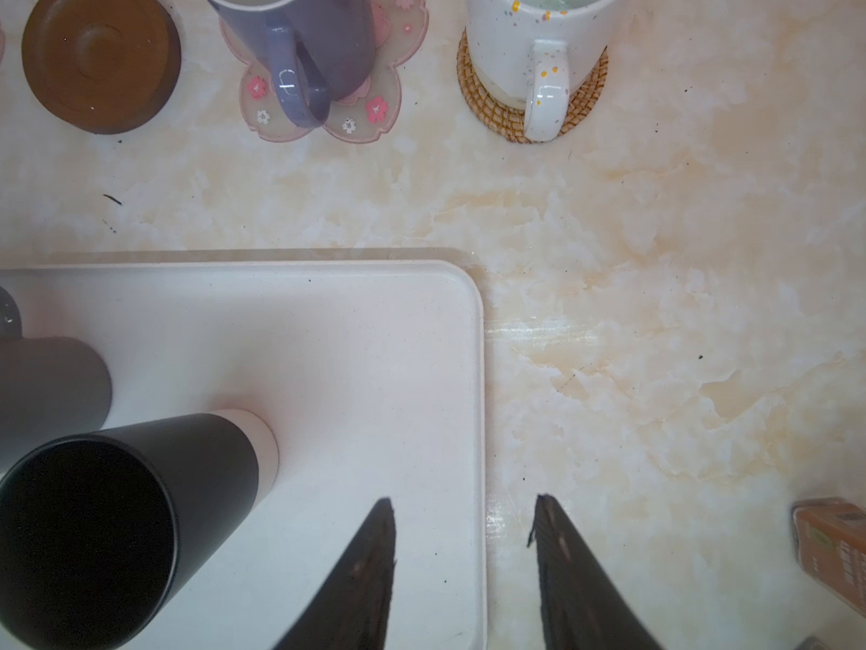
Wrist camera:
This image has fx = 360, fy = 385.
Scanning the photo from top to bottom, which of the speckled white mug or the black cup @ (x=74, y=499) would you reach first? the speckled white mug
If a sheet were pulled sideways across the picture so it covered the black cup before the speckled white mug, which side would it come from, left or right? left
To line the handle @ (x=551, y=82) up horizontally with the black cup in the image, which way should it not slide, right or left? right
In the unaltered camera image, is the handle to the left or right of the gripper? right
